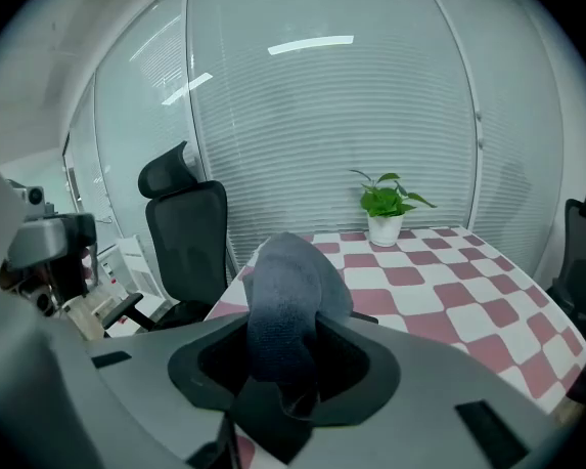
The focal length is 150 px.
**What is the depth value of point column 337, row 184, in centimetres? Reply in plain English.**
I'd say 53.0 cm.

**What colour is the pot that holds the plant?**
White

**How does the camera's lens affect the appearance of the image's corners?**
The corners of the image are darkened by the lens.

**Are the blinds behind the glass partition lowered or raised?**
The blinds behind the glass partition are lowered.

